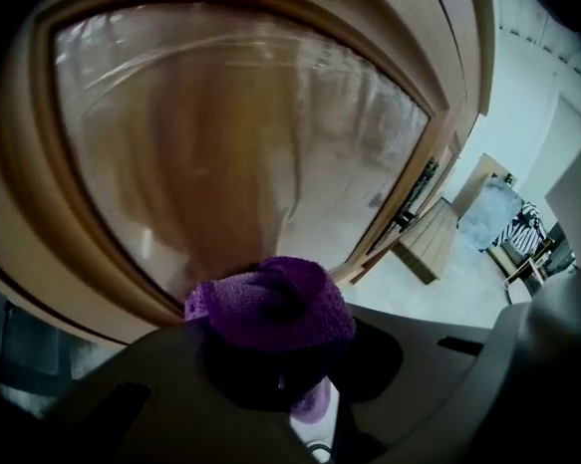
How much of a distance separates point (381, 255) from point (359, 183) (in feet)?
1.578

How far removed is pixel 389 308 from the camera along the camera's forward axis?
59.3 cm

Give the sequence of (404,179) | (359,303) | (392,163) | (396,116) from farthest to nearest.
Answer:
1. (359,303)
2. (404,179)
3. (392,163)
4. (396,116)

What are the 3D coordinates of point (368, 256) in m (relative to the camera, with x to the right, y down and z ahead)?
(0.118, 0.038, 0.214)

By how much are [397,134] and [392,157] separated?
0.71 inches

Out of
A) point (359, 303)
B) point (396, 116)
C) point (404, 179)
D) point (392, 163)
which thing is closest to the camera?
point (396, 116)

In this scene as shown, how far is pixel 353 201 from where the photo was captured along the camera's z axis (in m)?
0.119

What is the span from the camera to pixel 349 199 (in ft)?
0.397

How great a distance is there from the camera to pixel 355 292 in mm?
634

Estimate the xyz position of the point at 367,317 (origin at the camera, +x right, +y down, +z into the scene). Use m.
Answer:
(0.049, 0.056, 0.085)

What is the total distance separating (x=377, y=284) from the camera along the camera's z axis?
67.3cm

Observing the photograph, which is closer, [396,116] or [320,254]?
[396,116]

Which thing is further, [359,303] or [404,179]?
[359,303]

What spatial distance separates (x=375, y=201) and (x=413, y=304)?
852 mm

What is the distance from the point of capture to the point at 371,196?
109 mm

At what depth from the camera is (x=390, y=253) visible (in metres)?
0.819

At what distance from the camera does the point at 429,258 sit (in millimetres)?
710

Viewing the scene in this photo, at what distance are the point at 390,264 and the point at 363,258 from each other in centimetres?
73.5

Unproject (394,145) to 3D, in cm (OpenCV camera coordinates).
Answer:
(6.4, -5.3, 7.4)

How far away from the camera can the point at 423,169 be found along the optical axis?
107 millimetres

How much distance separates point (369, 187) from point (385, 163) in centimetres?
2.7

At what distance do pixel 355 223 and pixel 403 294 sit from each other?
81.0 centimetres
